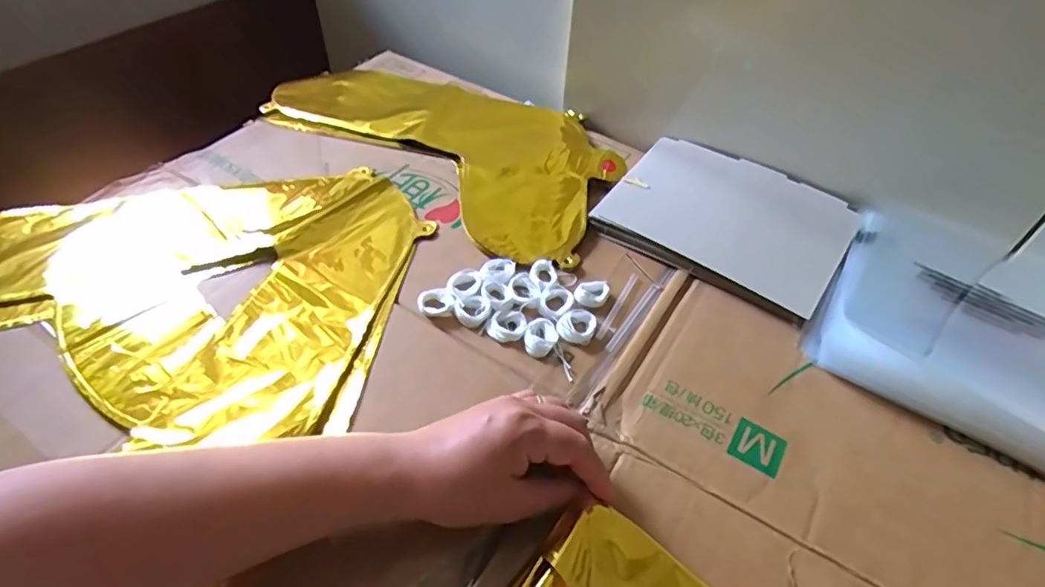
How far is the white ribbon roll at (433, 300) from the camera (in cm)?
45.6
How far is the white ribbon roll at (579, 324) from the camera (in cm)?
44.8
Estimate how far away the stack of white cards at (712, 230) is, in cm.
53.8
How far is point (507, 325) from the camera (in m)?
0.443
